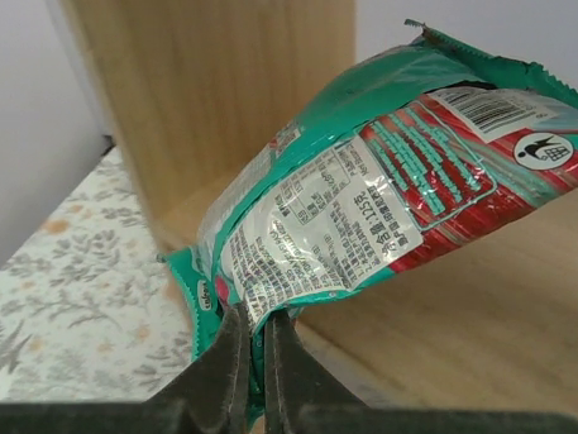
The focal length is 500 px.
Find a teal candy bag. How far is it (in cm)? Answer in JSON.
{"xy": [438, 142], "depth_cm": 12.7}
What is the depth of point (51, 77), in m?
0.691
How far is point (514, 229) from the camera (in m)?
0.263
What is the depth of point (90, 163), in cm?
79.8
